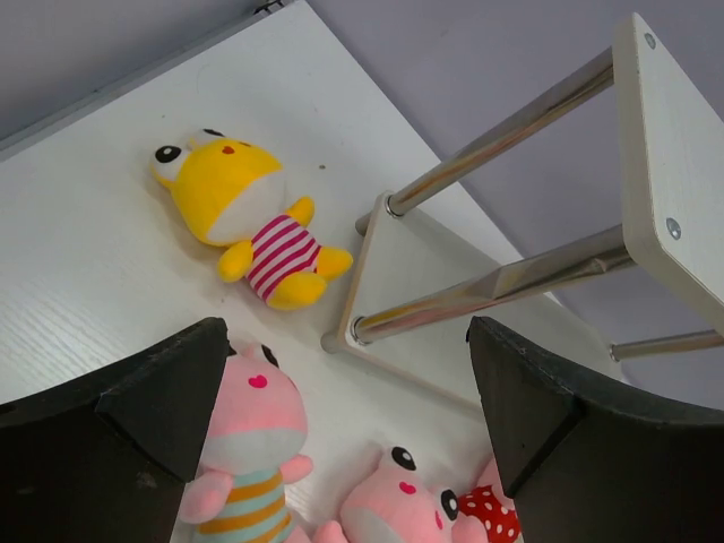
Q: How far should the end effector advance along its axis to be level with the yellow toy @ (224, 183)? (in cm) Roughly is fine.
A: 23
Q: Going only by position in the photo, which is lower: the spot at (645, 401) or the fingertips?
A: the spot at (645, 401)
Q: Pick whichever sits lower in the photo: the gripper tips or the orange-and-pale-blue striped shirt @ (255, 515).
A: the orange-and-pale-blue striped shirt @ (255, 515)
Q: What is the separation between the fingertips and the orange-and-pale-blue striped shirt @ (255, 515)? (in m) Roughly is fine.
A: 0.25
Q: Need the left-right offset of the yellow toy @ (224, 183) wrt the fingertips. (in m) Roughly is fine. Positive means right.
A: -0.12
